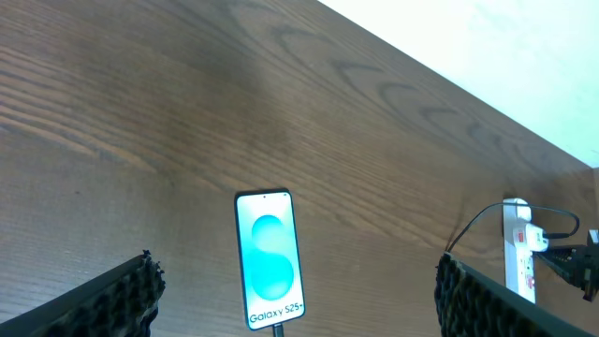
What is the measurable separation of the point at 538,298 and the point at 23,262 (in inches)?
33.14

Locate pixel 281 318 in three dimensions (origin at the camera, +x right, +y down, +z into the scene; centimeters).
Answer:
(-2.5, 17.9, 36.2)

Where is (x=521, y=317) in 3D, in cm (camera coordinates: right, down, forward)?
(4.7, 3.2, 6.5)

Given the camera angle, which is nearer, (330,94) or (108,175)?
(108,175)

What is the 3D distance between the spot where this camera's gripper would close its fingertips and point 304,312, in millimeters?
322

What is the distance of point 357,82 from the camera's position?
506 millimetres

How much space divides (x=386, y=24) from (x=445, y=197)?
32.4 centimetres

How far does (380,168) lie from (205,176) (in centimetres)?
27.6

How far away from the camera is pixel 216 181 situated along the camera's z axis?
1.204 feet

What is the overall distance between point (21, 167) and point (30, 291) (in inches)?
4.51

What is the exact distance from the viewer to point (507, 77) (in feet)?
1.950

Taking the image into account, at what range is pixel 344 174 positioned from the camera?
0.457 meters

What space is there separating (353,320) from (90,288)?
40.5 centimetres

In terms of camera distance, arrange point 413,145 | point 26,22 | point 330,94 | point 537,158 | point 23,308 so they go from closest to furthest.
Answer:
point 23,308 < point 26,22 < point 330,94 < point 413,145 < point 537,158

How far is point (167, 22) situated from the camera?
377mm

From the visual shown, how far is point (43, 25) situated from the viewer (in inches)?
12.41

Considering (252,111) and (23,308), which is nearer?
(23,308)

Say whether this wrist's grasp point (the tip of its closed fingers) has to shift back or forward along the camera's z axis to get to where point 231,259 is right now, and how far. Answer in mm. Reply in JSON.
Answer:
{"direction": "forward", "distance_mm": 262}

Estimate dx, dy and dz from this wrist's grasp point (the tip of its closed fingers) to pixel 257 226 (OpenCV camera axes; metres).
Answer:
(-0.053, 0.036, 0.276)

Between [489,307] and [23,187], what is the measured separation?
37.1 cm

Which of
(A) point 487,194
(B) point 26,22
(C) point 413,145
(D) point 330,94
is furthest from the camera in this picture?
(A) point 487,194

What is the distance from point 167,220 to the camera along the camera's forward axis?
0.333m

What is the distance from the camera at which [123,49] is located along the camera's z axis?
0.347 meters

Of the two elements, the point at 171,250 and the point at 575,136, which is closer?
the point at 171,250

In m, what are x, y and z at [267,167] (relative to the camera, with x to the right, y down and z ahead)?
(-0.046, -0.002, 0.401)

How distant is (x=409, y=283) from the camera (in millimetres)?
474

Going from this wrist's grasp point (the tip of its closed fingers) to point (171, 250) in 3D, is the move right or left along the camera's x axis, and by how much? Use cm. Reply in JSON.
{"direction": "left", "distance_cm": 14.1}
